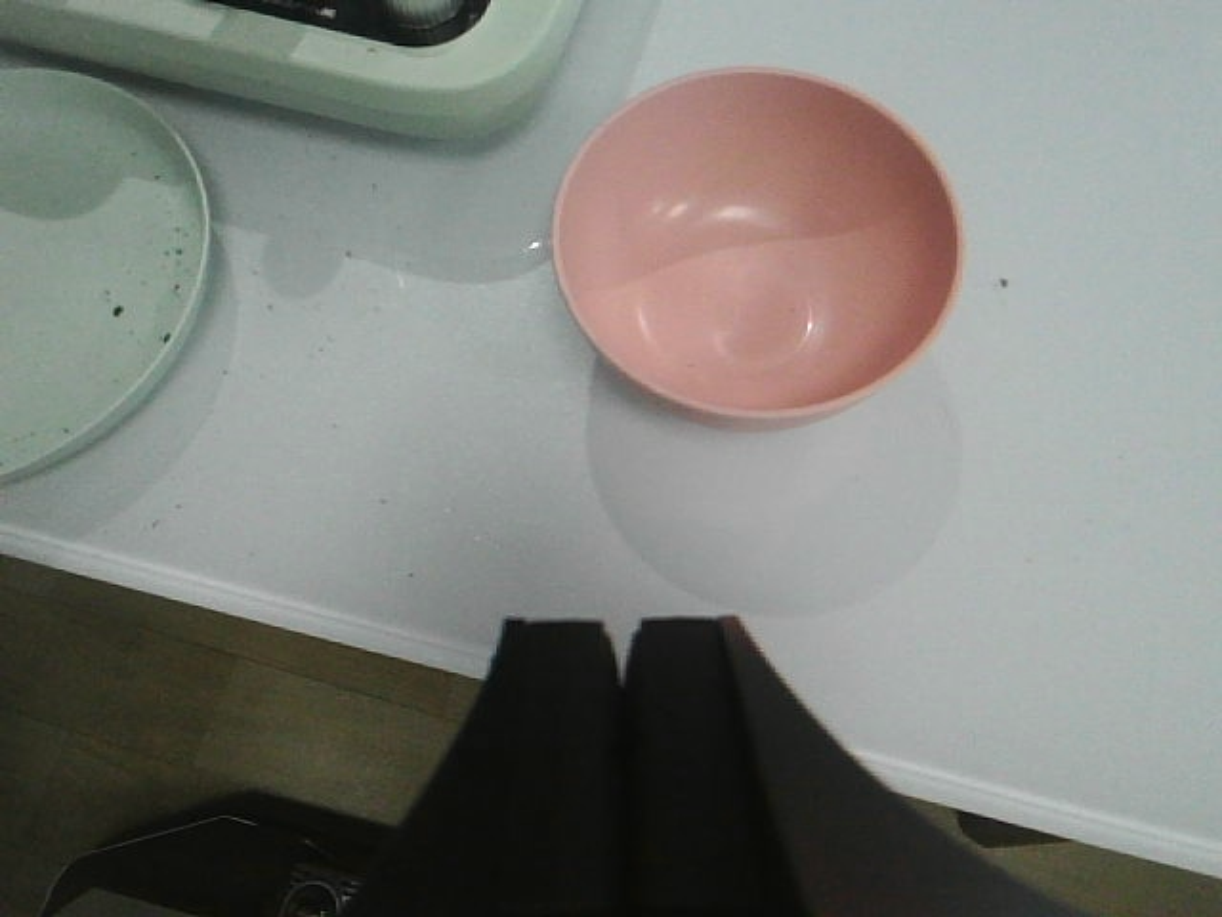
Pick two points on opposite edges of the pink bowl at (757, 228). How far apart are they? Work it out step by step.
Real size: about 13.4 cm
Edges: (554, 245), (959, 245)
Apparent size = 959 - 554 = 405 px
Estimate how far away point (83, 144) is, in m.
0.396
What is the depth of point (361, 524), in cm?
33.8
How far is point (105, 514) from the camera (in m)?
0.341
